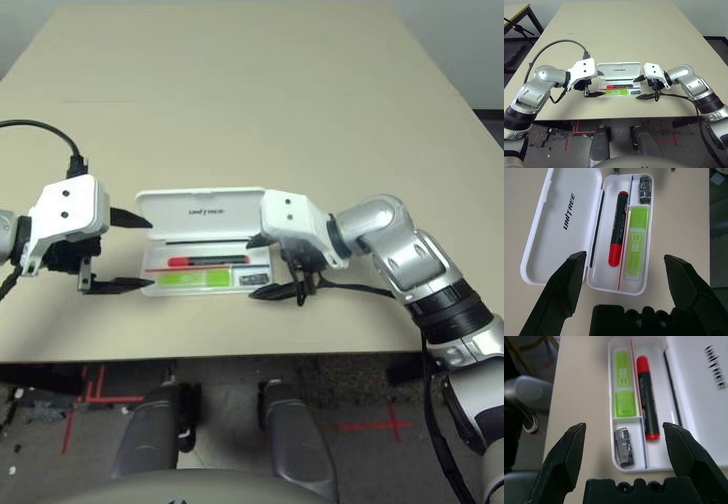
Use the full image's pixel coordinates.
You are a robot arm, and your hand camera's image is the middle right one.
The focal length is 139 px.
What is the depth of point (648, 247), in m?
0.21
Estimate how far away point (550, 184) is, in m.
0.16
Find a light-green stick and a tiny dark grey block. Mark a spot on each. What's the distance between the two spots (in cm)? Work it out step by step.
Light-green stick: at (636, 243), depth ≈ 20.3 cm
Tiny dark grey block: at (644, 190), depth ≈ 22.2 cm
Gap across the image ≈ 8.9 cm
Depth gap = 22.2 - 20.3 = 1.9 cm
Total distance = sqrt(gap across the image^2 + depth gap^2) = sqrt(8.9^2 + 1.9^2) = 9.1 cm
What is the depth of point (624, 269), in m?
0.20
